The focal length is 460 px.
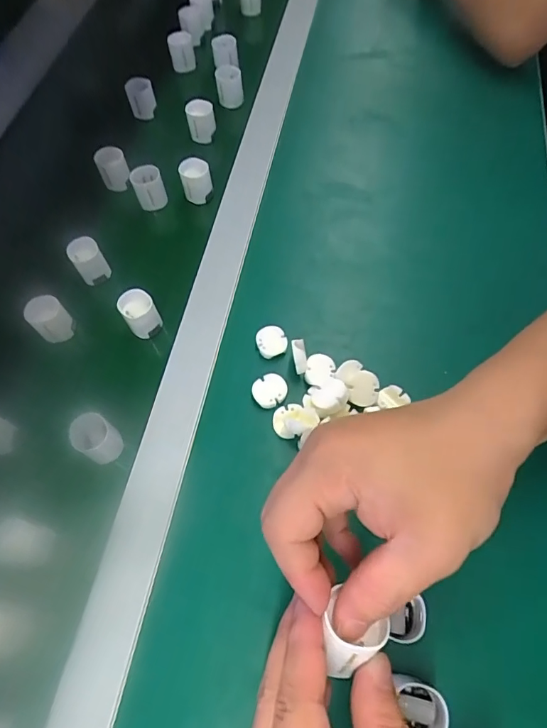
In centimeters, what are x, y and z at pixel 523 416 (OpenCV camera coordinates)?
(11.8, 2.5, 21.6)

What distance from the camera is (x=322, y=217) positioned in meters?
0.456

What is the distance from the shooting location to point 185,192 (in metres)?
0.481

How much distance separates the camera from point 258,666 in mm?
295

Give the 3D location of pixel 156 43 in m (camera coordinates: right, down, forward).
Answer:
(-0.153, -0.419, 0.595)

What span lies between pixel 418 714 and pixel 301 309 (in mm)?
303

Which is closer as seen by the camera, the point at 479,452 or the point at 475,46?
the point at 479,452

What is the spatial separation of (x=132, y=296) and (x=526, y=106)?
58.4cm

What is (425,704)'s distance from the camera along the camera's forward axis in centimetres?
26.4

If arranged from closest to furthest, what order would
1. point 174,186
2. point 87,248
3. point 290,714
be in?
point 290,714
point 87,248
point 174,186

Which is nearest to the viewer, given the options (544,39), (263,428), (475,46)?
(263,428)

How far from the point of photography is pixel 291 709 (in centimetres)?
17.6

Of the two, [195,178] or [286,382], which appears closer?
[286,382]

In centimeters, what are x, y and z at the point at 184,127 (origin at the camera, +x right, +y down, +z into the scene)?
(-10.2, -27.2, 52.3)

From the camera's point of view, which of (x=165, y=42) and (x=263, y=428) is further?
(x=165, y=42)

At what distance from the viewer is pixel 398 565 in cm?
19.0

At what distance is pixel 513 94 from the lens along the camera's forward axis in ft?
1.923

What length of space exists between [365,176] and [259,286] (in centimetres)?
17.1

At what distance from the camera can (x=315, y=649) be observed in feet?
0.634

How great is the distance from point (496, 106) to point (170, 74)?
0.424 m

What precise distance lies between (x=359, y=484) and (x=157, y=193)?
1.319 feet

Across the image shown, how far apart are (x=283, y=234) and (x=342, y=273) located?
0.071m

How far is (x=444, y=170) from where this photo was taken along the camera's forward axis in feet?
1.931
